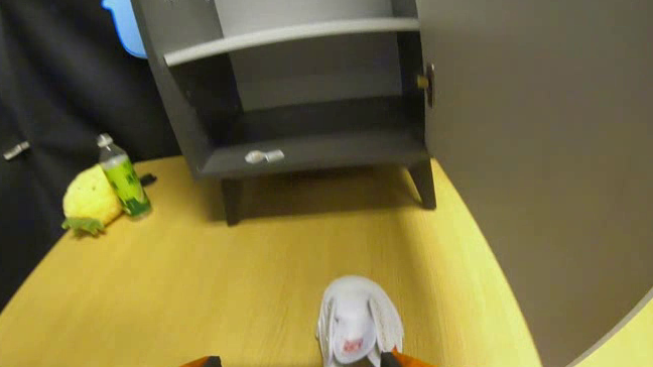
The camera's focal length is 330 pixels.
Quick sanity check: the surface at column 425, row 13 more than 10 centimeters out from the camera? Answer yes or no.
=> Yes
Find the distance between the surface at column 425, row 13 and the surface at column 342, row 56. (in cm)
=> 33.8 centimeters
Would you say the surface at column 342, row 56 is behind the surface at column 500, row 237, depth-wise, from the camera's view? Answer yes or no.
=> Yes
